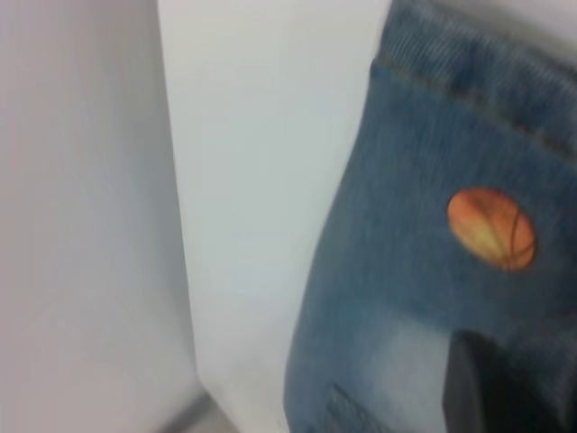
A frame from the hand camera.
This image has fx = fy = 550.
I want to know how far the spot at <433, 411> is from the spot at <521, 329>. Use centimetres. Approximately 8.8 centimetres.
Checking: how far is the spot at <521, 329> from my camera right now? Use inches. Approximately 6.3 inches.
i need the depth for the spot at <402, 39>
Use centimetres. Approximately 14.1 centimetres.
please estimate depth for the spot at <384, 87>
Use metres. Approximately 0.153 metres.
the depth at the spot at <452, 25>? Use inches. Approximately 5.1 inches.
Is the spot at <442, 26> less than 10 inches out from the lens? Yep.
